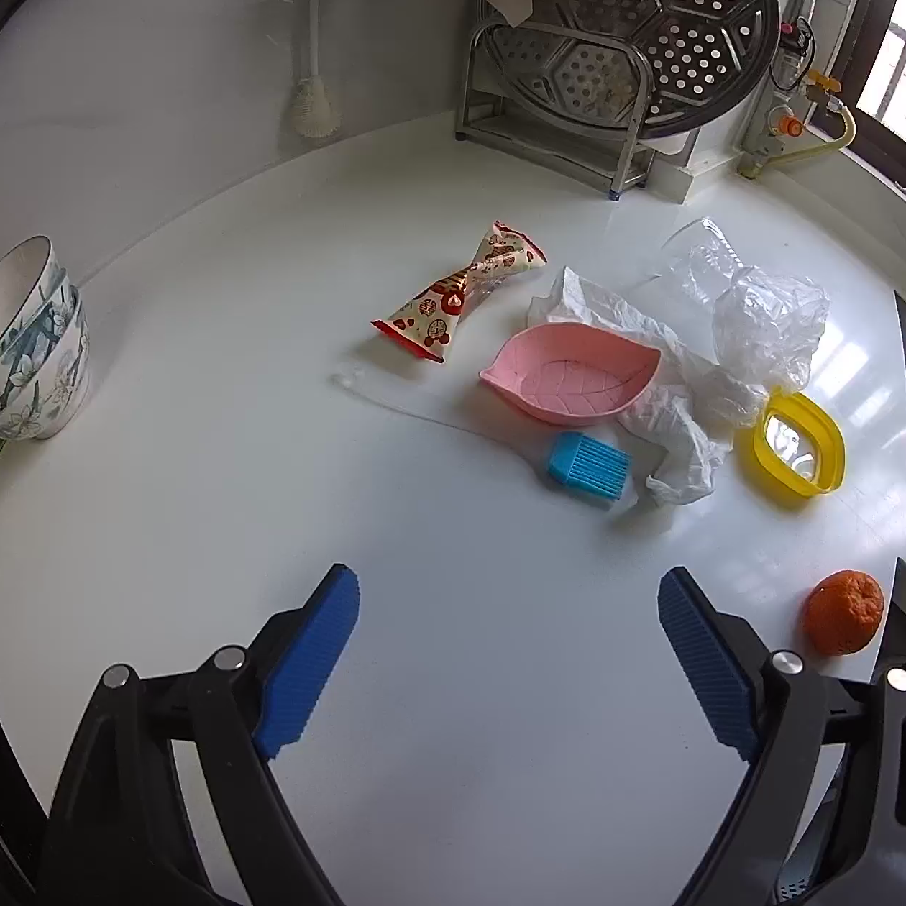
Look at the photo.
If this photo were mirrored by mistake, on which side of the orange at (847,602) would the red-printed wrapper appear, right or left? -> right
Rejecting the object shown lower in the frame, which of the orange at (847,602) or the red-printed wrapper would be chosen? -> the red-printed wrapper
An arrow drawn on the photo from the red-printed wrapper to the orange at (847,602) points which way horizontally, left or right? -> right
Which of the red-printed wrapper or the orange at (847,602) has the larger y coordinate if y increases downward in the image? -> the orange
